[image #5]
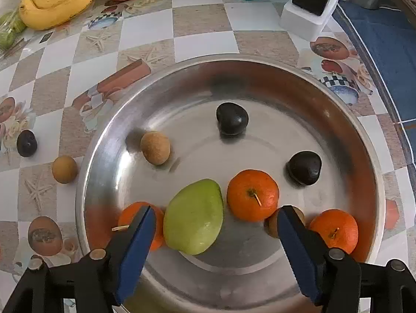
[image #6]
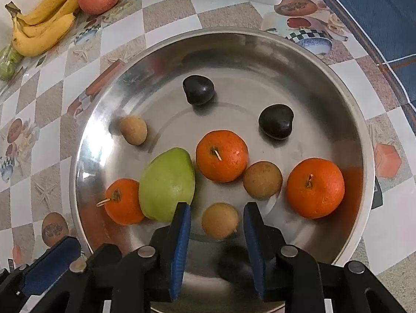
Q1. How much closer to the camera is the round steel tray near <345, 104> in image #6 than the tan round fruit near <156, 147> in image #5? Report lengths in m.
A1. 0.032m

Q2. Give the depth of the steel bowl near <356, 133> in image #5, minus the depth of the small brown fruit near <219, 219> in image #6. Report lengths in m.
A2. 0.030m

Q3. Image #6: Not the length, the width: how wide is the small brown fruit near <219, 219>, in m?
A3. 0.023m

